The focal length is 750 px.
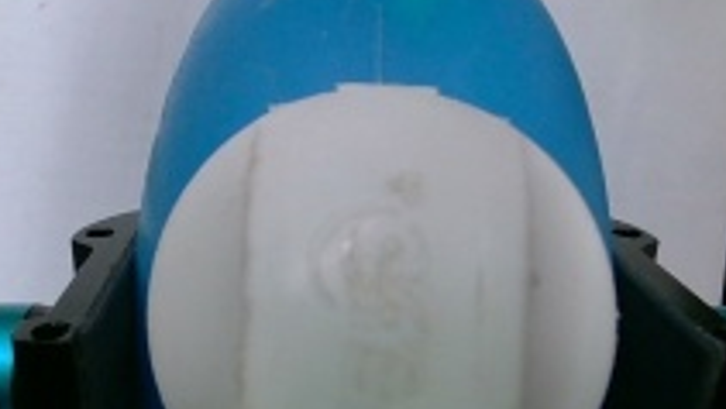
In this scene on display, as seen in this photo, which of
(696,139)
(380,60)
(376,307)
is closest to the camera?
(376,307)

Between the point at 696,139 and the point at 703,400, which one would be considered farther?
the point at 696,139

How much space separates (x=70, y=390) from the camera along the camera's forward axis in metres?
0.07

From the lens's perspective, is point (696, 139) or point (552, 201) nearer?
point (552, 201)

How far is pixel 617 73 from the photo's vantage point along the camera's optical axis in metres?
0.41

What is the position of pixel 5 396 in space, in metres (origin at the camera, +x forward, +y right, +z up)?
(0.074, -0.038, -0.020)

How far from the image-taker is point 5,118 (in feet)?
1.29

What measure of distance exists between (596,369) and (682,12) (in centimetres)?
39.1

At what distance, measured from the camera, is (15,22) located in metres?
0.40

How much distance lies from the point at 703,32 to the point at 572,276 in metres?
0.39

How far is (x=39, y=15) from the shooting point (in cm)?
40.2

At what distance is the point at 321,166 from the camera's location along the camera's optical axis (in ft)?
0.21

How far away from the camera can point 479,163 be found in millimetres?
65

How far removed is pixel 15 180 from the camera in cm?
39.1

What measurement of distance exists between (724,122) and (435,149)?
0.39 m

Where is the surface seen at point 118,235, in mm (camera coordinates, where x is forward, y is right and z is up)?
(103, -35, -4)

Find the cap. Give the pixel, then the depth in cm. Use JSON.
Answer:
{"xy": [383, 338], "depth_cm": 5.9}
